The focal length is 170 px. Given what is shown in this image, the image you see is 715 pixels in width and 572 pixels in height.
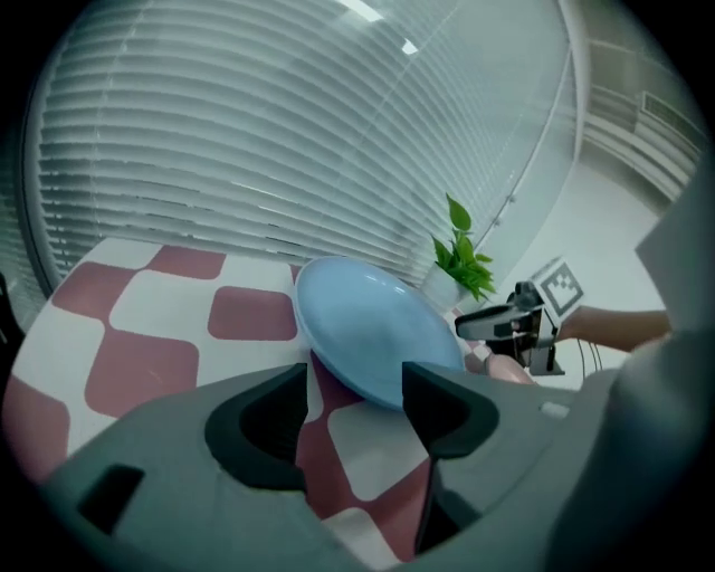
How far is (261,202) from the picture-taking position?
20.8 centimetres

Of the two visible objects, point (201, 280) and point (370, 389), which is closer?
point (370, 389)

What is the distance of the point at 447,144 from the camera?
264 mm

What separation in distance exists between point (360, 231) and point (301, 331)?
0.221 meters

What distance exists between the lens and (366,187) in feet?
0.871

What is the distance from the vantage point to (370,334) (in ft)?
0.700

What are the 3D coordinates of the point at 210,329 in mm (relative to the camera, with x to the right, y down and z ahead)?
(-130, 41, 118)

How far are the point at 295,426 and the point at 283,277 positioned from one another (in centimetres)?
19.3

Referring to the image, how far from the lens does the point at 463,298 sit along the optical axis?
0.313m

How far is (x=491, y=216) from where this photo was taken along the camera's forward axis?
1.612 ft

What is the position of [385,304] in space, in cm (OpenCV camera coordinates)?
(4.8, 3.7, 27.9)

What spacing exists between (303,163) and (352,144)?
79mm

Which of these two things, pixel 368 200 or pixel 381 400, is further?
pixel 368 200

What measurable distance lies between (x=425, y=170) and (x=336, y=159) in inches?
7.32

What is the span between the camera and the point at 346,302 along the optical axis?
0.235m

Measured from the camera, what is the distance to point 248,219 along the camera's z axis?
0.698 feet

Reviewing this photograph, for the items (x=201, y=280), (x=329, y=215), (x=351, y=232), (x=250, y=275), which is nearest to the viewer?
(x=201, y=280)

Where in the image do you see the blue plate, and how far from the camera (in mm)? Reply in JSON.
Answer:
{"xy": [374, 330], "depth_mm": 223}
